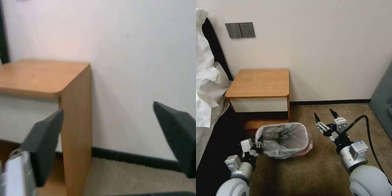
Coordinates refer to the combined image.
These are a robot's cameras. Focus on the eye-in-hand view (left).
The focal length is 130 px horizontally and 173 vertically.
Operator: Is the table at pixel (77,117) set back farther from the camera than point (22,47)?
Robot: No
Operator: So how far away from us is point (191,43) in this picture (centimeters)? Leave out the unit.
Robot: 55.6
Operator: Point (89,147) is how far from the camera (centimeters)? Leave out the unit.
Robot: 76.4
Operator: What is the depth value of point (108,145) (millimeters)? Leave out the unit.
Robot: 793
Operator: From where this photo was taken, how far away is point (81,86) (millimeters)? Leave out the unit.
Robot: 543
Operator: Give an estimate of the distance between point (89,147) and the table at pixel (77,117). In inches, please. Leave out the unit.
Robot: 11.5
